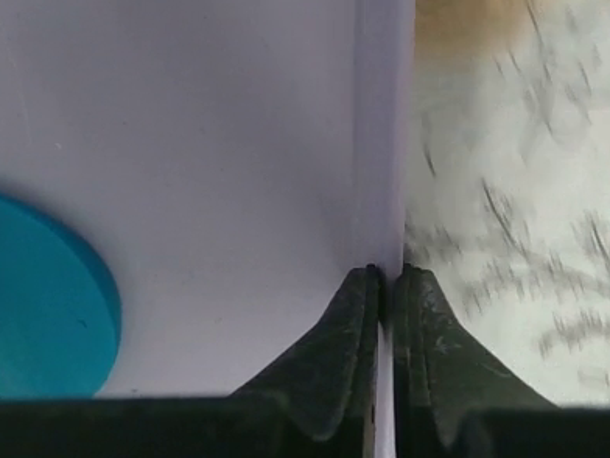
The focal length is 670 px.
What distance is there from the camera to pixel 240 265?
15.4cm

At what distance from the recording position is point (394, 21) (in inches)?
4.95

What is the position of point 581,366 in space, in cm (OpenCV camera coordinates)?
(7.0, 3.5, 16.2)

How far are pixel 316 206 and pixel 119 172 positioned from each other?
41 millimetres

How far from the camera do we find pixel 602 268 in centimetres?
14.8

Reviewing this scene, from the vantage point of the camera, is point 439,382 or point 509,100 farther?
point 509,100

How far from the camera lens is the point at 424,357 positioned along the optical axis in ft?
0.296

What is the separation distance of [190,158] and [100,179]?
0.065 feet

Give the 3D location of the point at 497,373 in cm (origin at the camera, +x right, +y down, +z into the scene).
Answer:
(2.5, 1.8, 8.4)

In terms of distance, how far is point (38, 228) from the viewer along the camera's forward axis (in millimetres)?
149

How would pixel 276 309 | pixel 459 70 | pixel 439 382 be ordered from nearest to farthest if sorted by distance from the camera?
pixel 439 382, pixel 459 70, pixel 276 309

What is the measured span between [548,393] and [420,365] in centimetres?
9.5

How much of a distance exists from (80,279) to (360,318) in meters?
0.073

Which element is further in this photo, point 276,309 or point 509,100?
point 276,309

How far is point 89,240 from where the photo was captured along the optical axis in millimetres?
154

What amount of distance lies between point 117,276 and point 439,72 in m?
0.084

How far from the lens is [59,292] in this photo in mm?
155

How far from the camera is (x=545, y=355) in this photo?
0.161 meters

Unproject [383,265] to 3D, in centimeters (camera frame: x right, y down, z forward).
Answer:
(1.8, 0.8, 15.1)

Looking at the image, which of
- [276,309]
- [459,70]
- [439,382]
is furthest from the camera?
[276,309]

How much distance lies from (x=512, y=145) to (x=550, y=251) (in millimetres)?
28

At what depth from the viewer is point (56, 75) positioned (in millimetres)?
137
